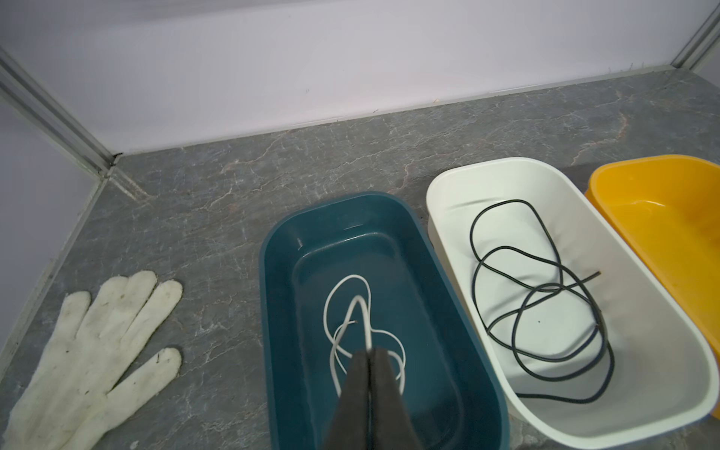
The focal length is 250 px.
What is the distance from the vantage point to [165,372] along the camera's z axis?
0.26 metres

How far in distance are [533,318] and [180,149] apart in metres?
0.58

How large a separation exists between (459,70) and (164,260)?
22.06 inches

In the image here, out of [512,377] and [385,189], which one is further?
[385,189]

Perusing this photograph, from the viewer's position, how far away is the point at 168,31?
0.36 metres

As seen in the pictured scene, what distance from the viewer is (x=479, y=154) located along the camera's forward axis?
15.97 inches

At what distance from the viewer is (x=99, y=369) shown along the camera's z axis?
0.26m

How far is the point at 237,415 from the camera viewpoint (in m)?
0.24

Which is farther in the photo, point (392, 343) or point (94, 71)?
point (94, 71)

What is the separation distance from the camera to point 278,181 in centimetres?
39.7

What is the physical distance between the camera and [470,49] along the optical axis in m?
0.45

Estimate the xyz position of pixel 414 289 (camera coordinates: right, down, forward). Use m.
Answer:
(0.055, 0.071, 0.284)

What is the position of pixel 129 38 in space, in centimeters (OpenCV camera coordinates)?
(-33.8, -24.5, 36.3)

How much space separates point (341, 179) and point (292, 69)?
0.20 meters

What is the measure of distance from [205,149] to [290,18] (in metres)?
0.25

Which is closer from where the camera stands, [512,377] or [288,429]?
[288,429]

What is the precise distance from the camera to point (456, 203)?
331 mm

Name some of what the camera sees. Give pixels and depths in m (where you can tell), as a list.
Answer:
- white cable [365,317]
- looped black cable [546,288]
- teal bin [264,280]: 0.236 m
